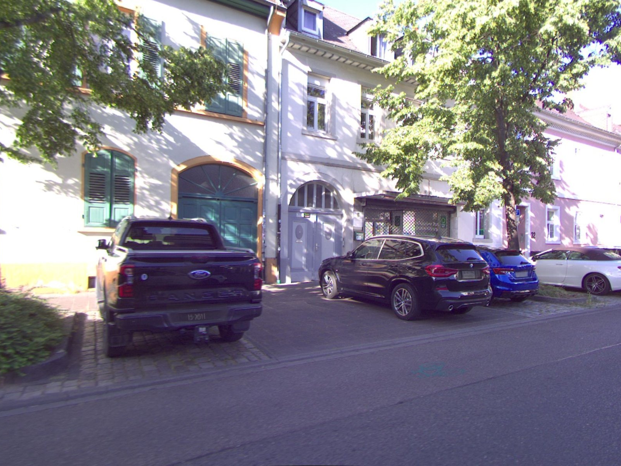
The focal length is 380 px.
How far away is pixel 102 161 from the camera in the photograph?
34.4 feet

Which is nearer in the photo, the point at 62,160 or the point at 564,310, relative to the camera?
the point at 564,310

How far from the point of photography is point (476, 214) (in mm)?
18807

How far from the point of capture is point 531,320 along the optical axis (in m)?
7.76

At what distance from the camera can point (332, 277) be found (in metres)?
9.90

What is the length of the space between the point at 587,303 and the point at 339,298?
252 inches

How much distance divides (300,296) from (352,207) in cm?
575

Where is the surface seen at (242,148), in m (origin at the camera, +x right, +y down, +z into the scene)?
(-2.21, -2.64, 12.48)

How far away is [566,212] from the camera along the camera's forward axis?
22.7 m

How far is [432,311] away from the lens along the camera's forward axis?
329 inches

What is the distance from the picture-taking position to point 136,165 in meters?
10.9

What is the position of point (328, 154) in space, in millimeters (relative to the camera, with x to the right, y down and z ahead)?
(658, -2794, 14153)

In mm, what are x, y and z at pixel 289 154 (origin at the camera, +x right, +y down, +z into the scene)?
(-735, -2622, 13304)

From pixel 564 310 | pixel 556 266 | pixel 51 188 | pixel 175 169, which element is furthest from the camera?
pixel 556 266

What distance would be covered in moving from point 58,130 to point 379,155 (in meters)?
8.13

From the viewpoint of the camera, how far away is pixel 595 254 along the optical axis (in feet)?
39.4

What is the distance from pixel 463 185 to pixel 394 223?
7003 mm

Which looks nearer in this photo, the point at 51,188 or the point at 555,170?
the point at 51,188

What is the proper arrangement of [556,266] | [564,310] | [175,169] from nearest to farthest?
[564,310] < [175,169] < [556,266]

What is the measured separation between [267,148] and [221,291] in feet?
29.1

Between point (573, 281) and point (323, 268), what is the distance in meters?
8.48

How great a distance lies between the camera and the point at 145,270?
429 centimetres

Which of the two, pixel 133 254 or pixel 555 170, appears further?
pixel 555 170
